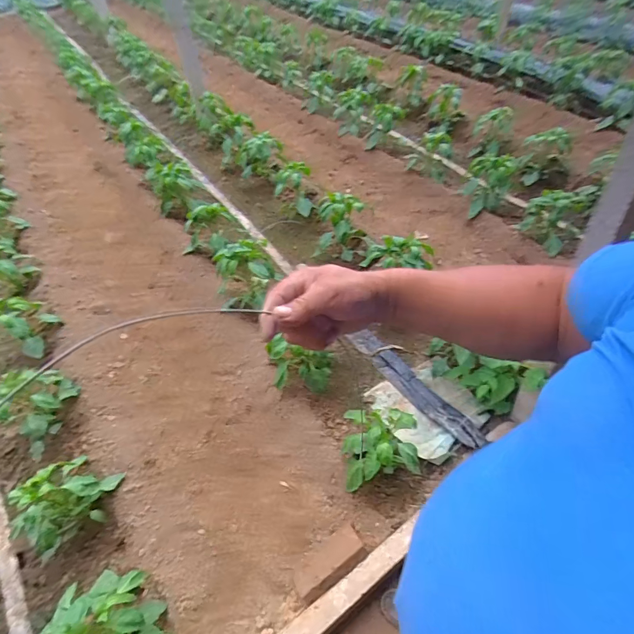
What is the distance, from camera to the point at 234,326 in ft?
6.008

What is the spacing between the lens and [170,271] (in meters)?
2.087

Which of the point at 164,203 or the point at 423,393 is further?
the point at 164,203

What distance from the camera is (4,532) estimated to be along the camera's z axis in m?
1.363

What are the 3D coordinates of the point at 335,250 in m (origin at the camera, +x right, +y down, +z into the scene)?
(0.104, -0.368, 2.177)

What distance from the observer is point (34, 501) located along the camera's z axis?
3.899 feet

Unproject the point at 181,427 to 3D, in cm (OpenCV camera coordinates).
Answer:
(-54.5, 44.7, 157.8)

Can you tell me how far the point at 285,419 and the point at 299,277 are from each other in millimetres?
1227

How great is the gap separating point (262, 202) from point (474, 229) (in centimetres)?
135.3

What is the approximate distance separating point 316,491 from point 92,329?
1285mm

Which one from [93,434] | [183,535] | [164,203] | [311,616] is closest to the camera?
[311,616]

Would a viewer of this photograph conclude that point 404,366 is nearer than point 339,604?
No

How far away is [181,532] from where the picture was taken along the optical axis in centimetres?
131.8

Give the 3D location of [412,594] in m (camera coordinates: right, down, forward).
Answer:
(0.099, 0.290, 0.409)

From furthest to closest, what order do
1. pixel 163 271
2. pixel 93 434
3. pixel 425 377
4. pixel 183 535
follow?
pixel 163 271
pixel 425 377
pixel 93 434
pixel 183 535

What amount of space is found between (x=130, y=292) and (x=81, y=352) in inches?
16.33

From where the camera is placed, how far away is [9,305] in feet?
5.493

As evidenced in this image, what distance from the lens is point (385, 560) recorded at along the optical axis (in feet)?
3.756

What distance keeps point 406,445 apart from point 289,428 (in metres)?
0.501

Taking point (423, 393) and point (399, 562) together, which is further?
point (423, 393)

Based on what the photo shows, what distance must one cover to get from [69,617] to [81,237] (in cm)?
186.9

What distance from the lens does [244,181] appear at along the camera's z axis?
96.90 inches

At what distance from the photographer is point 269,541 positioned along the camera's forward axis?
4.307ft
